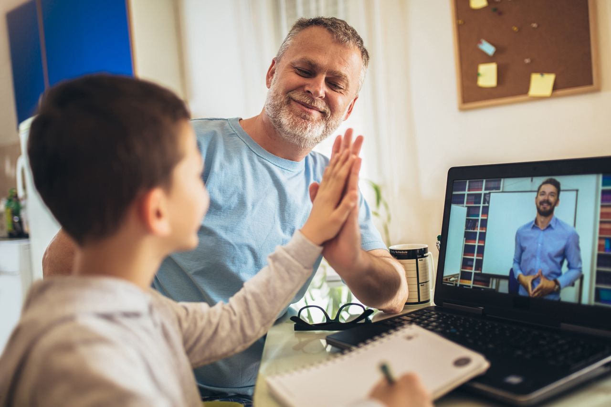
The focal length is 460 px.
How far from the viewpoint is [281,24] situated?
2678mm

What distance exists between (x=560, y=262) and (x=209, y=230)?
30.2 inches

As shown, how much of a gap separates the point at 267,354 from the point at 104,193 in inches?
17.6

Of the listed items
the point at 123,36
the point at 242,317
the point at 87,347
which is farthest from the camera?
the point at 123,36

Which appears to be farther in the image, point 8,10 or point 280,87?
point 8,10

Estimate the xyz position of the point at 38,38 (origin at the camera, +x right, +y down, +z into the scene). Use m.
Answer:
(-1.75, -1.09, 3.01)

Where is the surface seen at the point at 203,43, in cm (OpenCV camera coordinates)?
(-67, -105, 299)

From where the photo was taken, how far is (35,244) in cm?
276

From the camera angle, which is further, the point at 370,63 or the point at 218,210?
the point at 370,63

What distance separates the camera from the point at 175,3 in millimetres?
3078

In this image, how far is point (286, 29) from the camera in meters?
2.67

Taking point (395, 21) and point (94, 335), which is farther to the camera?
point (395, 21)

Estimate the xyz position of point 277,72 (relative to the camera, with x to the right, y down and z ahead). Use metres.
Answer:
(-0.09, -0.40, 1.39)

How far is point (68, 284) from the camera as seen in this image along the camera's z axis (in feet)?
1.73

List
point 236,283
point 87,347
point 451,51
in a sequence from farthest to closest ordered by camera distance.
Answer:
point 451,51, point 236,283, point 87,347

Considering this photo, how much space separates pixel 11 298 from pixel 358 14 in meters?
2.61

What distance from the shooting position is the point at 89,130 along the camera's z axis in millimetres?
531

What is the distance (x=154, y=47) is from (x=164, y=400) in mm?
2833

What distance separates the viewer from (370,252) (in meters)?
1.15

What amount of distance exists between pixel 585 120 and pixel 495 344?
147 centimetres

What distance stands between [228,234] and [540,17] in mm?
1551

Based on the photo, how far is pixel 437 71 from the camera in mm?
2148

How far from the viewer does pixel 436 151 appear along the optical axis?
7.19 feet
